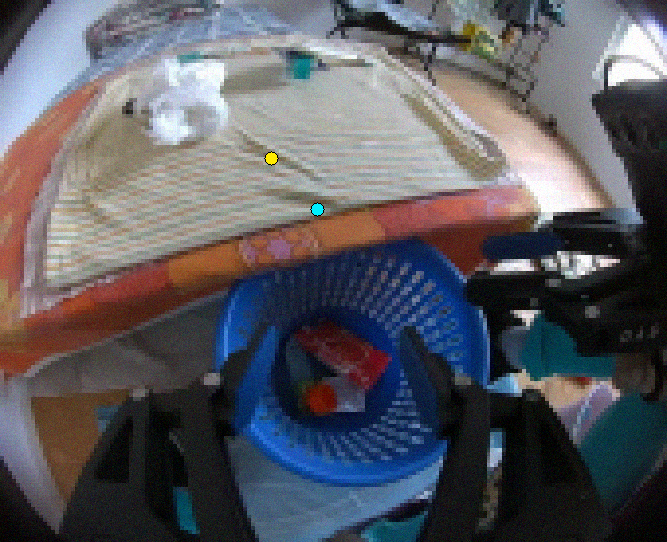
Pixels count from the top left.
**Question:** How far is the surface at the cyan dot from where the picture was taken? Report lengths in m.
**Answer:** 0.187 metres

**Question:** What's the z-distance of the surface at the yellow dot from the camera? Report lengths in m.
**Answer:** 0.201 metres

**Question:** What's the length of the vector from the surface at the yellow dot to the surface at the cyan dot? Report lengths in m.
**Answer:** 0.066 metres

